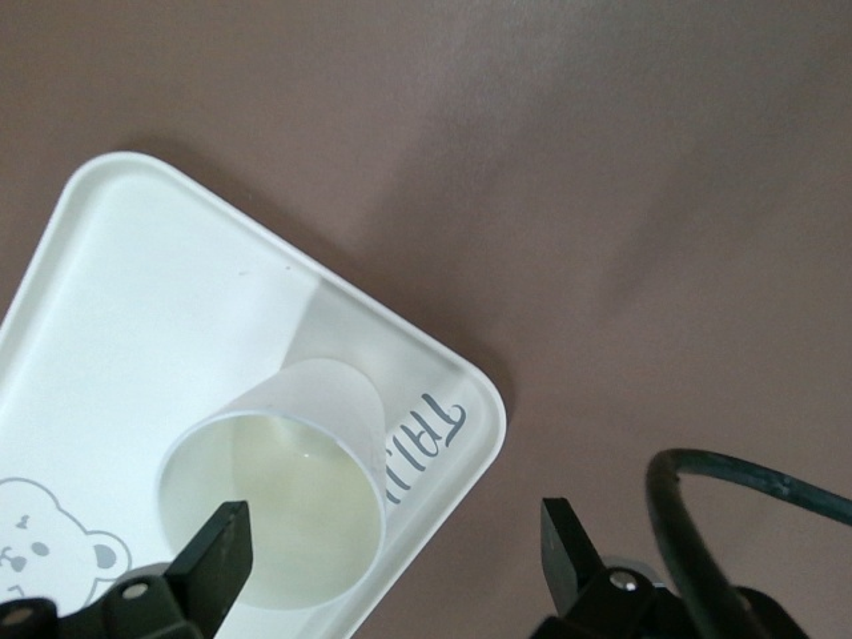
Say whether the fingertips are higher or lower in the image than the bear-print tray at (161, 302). The fingertips are lower in the image.
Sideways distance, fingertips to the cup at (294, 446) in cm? It's 5.1 cm to the left.
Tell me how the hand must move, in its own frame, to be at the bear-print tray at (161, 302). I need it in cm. Approximately 11.2 cm to the left, 6.0 cm up and 8.2 cm forward.
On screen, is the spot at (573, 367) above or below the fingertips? The spot at (573, 367) appears above the fingertips in the photo.
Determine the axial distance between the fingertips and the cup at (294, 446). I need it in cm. Close to 7.7 cm.
